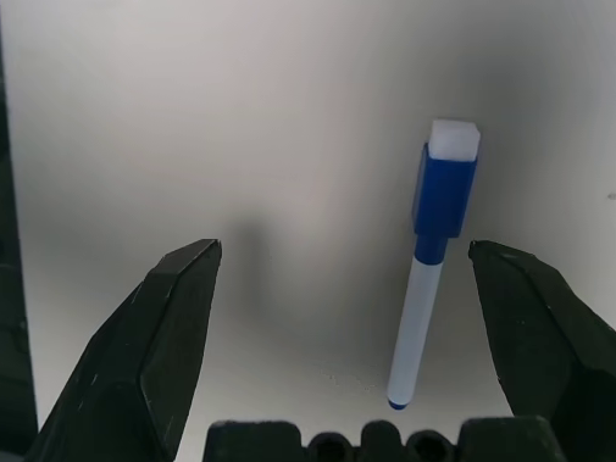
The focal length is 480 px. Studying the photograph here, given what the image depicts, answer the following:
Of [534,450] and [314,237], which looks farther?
[314,237]

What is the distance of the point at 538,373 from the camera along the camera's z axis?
0.298 feet

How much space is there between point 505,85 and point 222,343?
0.134 m

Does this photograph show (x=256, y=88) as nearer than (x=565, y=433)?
No

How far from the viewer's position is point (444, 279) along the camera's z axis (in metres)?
0.158

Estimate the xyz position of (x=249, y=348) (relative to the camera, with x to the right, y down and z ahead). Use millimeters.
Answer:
(-23, 46, 188)

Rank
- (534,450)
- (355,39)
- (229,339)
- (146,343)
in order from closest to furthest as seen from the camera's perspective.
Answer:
(534,450) < (146,343) < (355,39) < (229,339)

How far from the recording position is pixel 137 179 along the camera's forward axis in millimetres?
150

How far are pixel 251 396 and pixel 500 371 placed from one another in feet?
0.414

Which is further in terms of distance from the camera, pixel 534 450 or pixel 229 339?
pixel 229 339

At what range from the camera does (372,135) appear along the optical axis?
13.2 centimetres

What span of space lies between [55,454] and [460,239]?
0.120 metres

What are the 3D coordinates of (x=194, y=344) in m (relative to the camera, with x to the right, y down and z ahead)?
(-0.025, 0.025, 0.105)

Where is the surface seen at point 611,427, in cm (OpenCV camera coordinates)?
(4.7, 3.0, 7.5)

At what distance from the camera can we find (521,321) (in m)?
0.099

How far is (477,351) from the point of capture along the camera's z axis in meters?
0.174

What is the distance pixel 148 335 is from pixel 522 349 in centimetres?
7.3

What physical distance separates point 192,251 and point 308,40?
0.060 meters

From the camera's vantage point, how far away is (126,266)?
0.562ft

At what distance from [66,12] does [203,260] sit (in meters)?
0.076

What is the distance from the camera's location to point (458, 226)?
143 mm

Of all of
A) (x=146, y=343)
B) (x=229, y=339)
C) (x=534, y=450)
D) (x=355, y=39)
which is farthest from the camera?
(x=229, y=339)

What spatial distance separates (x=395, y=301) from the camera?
0.544 feet
